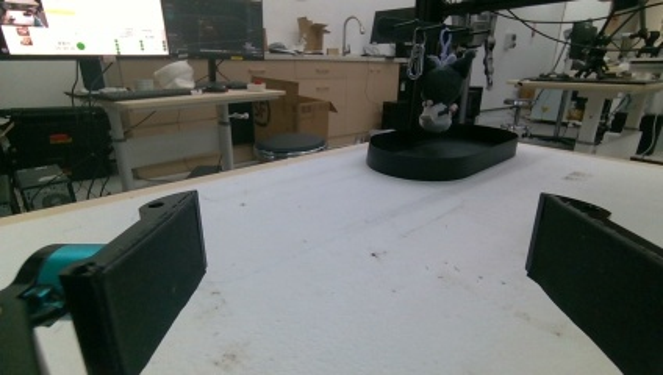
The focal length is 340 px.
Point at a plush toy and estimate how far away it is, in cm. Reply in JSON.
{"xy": [443, 78], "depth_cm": 52.5}
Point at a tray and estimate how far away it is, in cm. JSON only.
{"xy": [452, 161], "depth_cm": 41.5}
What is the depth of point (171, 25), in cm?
163.8
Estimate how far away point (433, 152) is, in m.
0.556
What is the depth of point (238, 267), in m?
0.242
